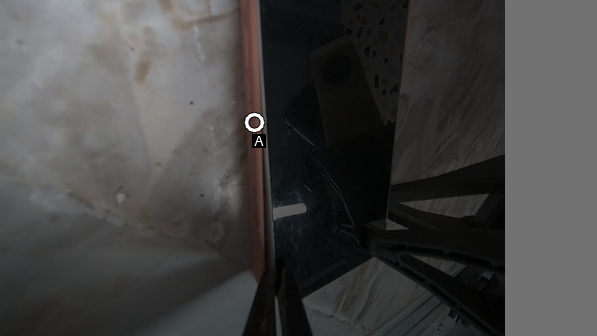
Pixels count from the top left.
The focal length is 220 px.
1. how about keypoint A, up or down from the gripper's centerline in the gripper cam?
up
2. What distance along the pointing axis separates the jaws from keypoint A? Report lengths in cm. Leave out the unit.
1.8
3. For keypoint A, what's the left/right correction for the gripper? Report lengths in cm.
left 0.8
